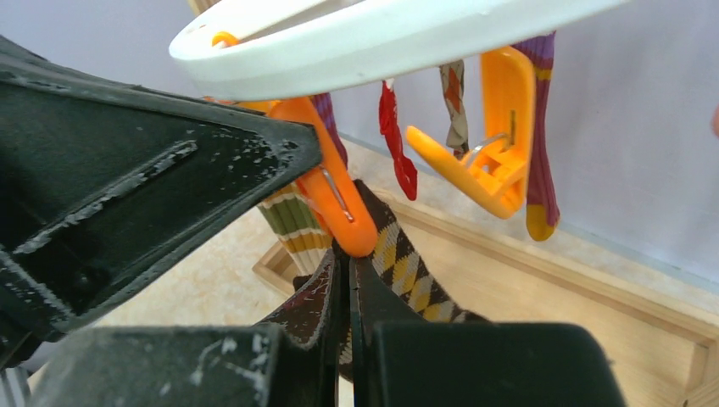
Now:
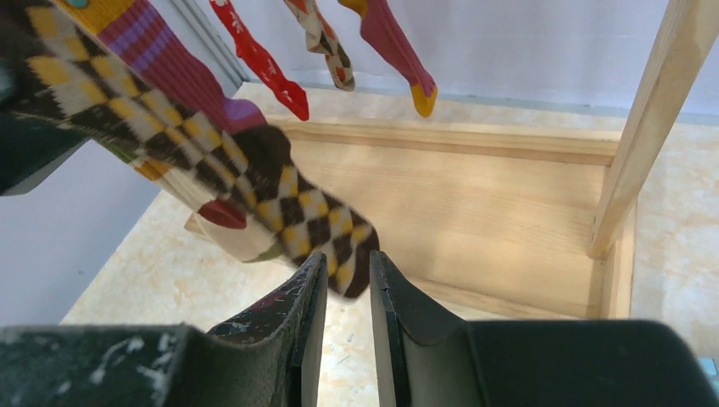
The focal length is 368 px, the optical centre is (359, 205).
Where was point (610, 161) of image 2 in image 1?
[705, 342]
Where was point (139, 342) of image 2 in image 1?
on the gripper
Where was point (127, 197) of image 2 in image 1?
hidden
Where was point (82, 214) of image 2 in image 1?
hidden
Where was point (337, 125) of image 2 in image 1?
[423, 213]
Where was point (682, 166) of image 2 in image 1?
out of view
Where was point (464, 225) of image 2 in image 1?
hidden
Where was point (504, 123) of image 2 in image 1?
[589, 260]
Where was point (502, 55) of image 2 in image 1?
[603, 197]
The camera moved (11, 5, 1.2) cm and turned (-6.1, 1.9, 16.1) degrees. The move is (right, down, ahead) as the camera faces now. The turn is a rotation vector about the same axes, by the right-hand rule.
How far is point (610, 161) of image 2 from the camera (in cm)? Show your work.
Match in image 1: (705, 342)
Lens distortion: small
With the camera's turn undone = (705, 342) rotated by (6.1, -1.9, -16.1) degrees = (694, 203)
Disparity in x = 694 - 610 = 84 px
Pixels from centre = 694 - 359 = 335 px
Depth = (focal length · move right - pixels from centre · move ahead) / disparity = (368 · 11 - 335 · 1.2) / 84 = (4048 - 402) / 84 = 3646 / 84 = 43.4 cm
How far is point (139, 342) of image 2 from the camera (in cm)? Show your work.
Match in image 1: it moves with the camera, so can't triangulate
Depth by eye ≈ 3.2 cm
